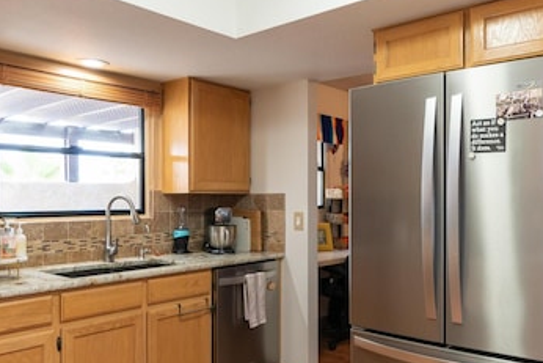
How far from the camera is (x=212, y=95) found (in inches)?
145

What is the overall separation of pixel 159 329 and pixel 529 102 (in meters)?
2.24

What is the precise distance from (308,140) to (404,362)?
1895mm

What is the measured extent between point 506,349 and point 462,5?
143cm

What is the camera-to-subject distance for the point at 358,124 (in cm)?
231

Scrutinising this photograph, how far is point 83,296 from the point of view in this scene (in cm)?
256

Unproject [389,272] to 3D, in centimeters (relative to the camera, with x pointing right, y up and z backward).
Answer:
(51, -40, -216)

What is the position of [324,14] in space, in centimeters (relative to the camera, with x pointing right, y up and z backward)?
(24, 76, -237)

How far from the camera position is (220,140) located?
3705mm

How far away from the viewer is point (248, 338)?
3.44 metres

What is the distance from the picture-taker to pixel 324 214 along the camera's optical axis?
524cm

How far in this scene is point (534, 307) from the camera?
70.6 inches

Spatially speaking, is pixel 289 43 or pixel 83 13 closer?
pixel 83 13

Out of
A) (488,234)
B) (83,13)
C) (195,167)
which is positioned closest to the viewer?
(488,234)

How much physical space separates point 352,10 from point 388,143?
63cm

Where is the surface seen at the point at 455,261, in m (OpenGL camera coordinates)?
(0.71, -0.31, -1.94)

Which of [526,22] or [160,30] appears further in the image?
[160,30]

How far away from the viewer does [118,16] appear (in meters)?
2.38

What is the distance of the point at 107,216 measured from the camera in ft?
10.6

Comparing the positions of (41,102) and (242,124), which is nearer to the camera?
(41,102)

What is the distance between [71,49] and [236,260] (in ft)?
5.33

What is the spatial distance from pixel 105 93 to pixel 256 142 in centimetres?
116

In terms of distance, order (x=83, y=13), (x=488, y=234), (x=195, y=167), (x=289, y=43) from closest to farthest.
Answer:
1. (x=488, y=234)
2. (x=83, y=13)
3. (x=289, y=43)
4. (x=195, y=167)
